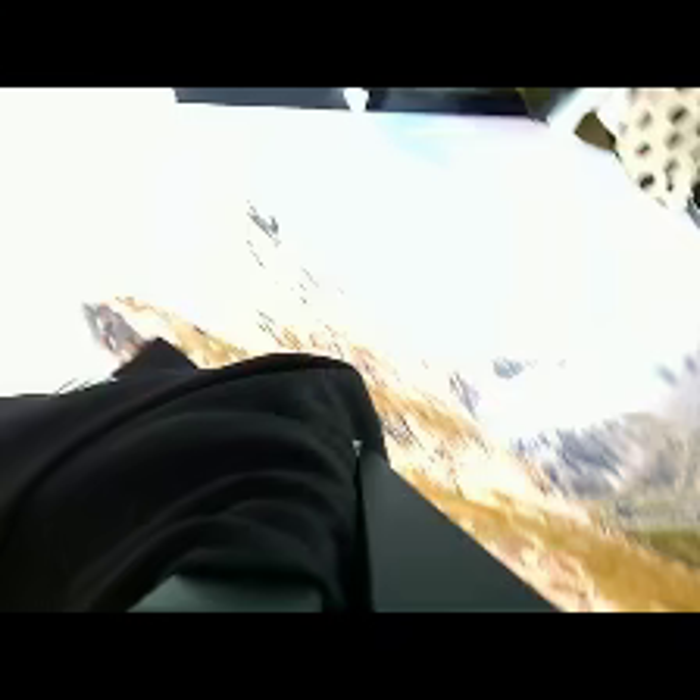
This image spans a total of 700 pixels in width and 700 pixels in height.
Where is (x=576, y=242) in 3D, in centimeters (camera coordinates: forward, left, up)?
(94.8, -31.5, 15.2)

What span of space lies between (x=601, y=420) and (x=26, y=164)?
0.629 meters

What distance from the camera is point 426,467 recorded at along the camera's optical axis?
68.4 centimetres

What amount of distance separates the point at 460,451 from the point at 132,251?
0.354m

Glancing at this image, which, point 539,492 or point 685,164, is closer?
point 539,492

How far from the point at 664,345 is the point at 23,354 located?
0.729 m

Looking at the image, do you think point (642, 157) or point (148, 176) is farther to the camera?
point (642, 157)

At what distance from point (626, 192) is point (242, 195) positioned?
0.590 metres

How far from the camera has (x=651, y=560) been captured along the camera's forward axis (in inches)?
28.82

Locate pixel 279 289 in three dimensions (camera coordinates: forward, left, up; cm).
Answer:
(71.8, 4.5, 7.0)

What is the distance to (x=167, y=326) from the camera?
25.45 inches

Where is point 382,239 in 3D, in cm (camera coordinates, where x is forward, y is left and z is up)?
(80.7, -6.0, 13.3)

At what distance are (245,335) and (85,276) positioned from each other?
0.477 ft

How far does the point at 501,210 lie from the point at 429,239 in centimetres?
13.4

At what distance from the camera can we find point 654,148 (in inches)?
41.34

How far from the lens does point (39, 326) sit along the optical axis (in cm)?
59.9

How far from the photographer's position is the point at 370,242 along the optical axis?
2.618ft

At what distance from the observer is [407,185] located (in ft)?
2.842

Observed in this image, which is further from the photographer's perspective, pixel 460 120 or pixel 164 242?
pixel 460 120

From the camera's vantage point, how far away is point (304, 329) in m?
0.706

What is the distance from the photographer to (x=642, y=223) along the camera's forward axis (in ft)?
3.376
